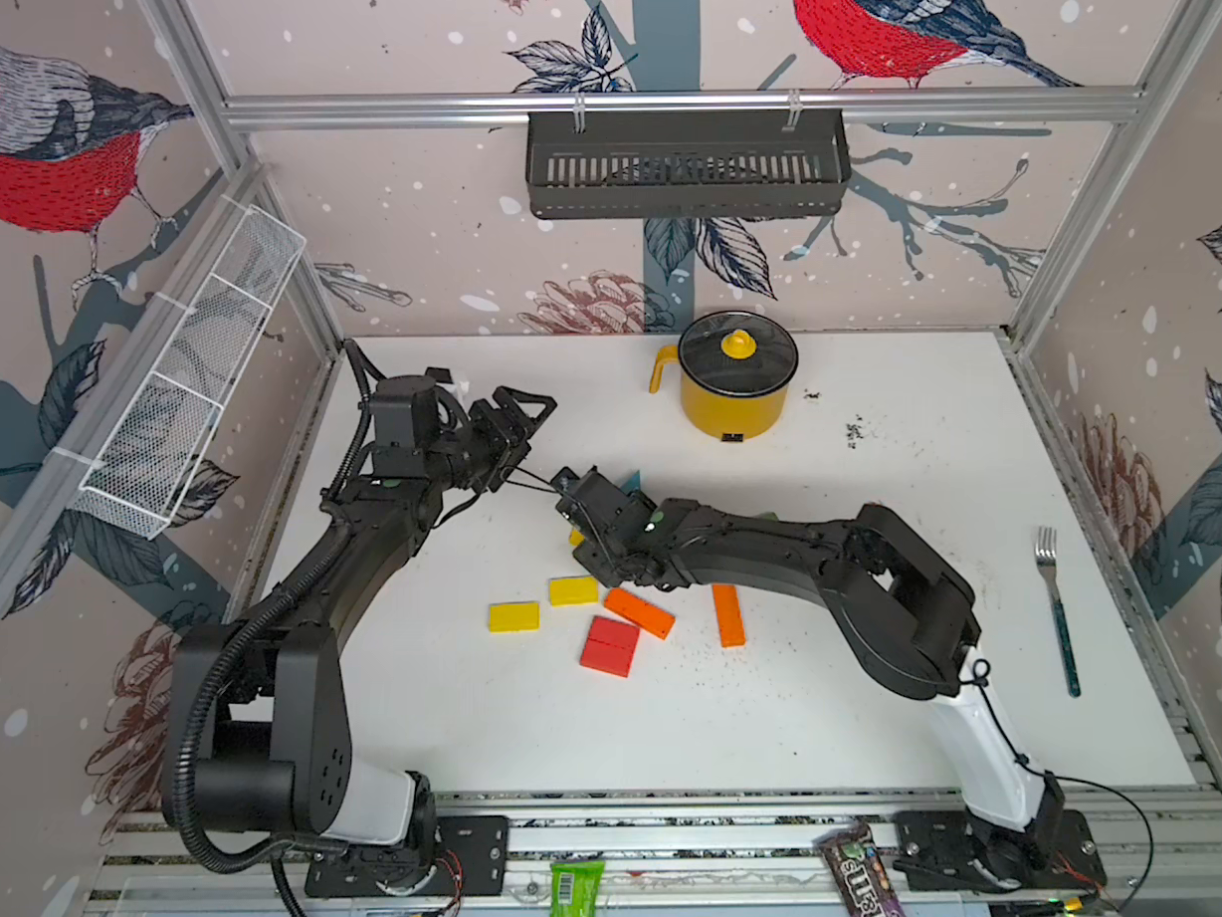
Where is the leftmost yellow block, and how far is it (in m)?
(514, 616), 0.920 m
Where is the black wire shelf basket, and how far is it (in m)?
(637, 163), 1.075 m
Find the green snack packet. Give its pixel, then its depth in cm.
(575, 887), 71.6 cm
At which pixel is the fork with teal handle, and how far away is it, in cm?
(1046, 538), 96.2 cm
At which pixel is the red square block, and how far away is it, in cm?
(610, 645), 90.7 cm
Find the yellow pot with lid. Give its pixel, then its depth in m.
(734, 372), 1.044 m
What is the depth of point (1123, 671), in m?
0.876
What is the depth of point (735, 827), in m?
0.778
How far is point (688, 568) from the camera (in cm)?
67.7
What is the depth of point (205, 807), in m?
0.433
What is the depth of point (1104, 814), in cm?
78.0
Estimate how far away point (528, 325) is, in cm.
125.7
